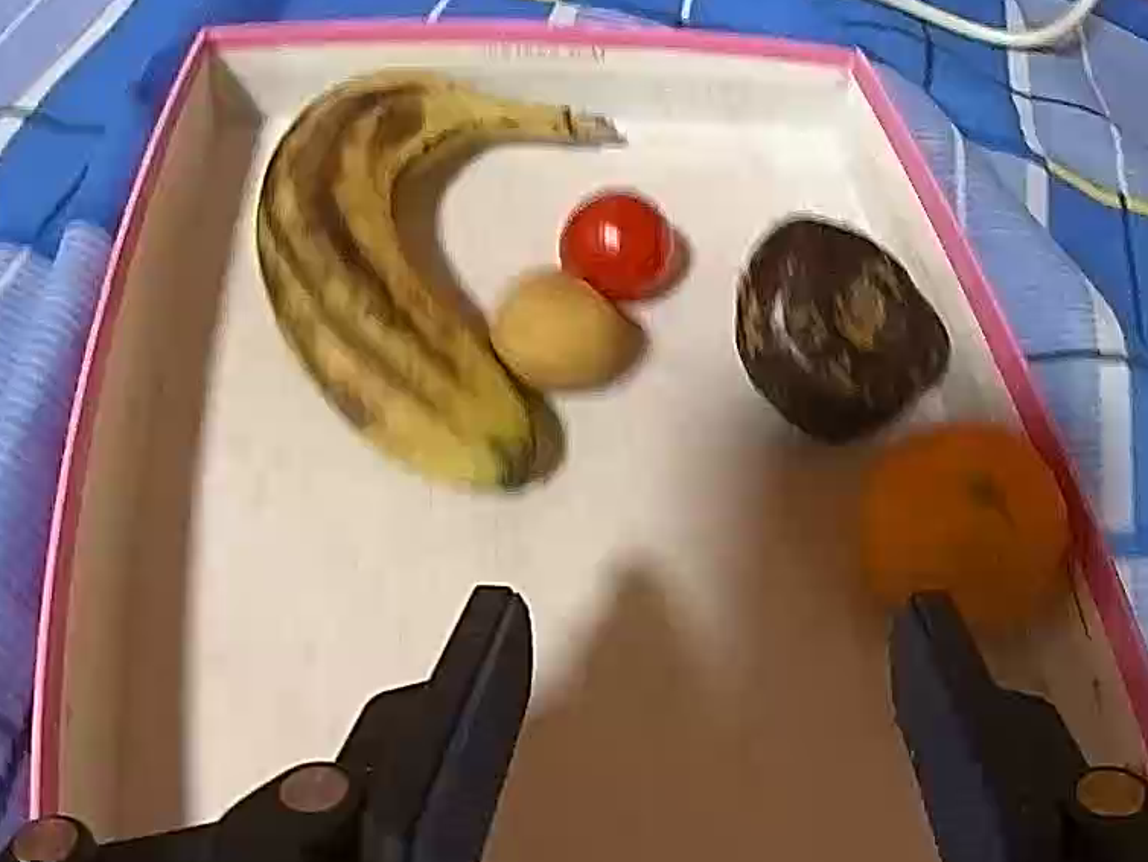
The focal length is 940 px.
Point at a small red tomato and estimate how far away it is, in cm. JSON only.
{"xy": [617, 239], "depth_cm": 20.2}
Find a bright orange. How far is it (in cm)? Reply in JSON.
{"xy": [963, 514], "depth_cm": 15.9}
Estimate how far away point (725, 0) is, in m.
0.31
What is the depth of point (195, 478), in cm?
16.3
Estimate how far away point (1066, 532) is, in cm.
16.8
